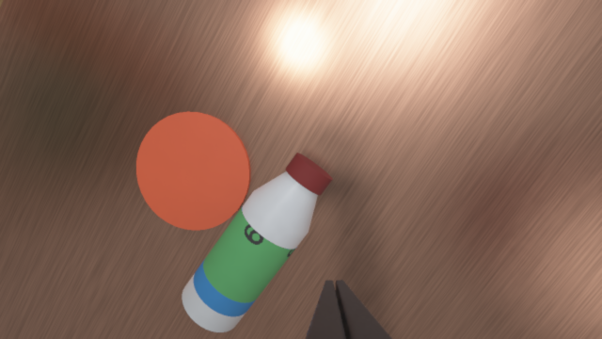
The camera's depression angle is 81 degrees.
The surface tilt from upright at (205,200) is 90 degrees.
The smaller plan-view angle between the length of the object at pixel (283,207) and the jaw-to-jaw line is 53 degrees.
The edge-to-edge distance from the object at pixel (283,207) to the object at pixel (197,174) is 0.4 inches.
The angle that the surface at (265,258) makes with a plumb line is 64 degrees.
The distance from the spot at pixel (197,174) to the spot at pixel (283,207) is 3.4 inches.
